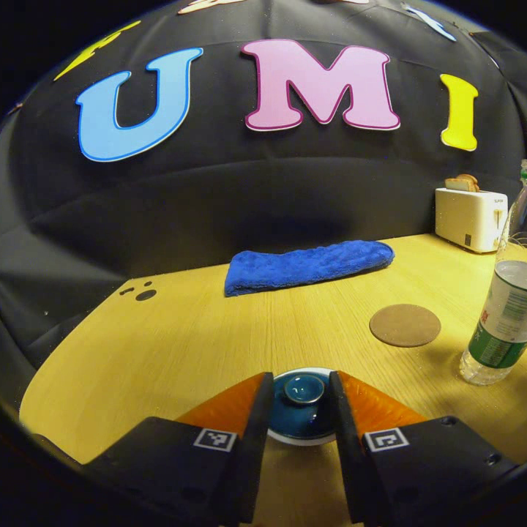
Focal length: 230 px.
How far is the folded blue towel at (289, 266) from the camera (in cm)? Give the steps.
Real size ≈ 35.2 cm
Opposite edges: (227, 275), (393, 251)
Size in the image = sqrt((393 - 227)^2 + (275 - 251)^2) = 168 px
Depth = focal length * real size / size in the image = 230 * 35.2 / 168 = 48.2 cm
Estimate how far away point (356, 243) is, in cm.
52.4
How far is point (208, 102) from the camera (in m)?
0.350
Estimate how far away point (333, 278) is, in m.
0.447
